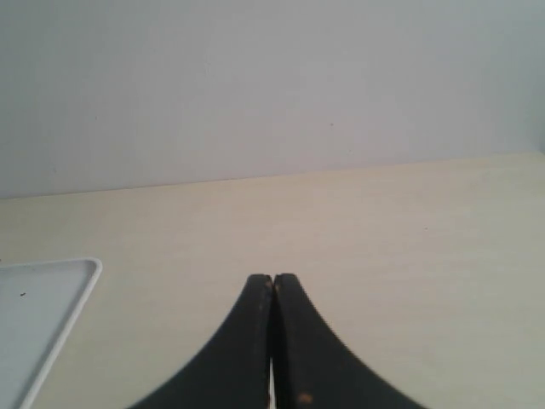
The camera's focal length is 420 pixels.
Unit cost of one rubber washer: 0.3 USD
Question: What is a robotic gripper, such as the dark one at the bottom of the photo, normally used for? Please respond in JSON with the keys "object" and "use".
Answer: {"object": "robotic gripper", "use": "grasping and moving objects"}

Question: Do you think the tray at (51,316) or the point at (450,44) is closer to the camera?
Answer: the tray at (51,316)

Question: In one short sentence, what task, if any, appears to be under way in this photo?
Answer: No particular task is evident, as the dark gripper is not visibly handling anything.

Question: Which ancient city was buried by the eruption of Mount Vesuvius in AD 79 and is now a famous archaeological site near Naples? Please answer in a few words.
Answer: The city of Pompeii

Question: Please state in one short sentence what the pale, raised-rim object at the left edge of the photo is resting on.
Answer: It is resting on a light wood-coloured surface.

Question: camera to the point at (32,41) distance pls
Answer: 57.5 cm

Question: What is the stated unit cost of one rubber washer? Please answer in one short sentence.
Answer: The stated unit cost of one rubber washer is 0.3 USD.

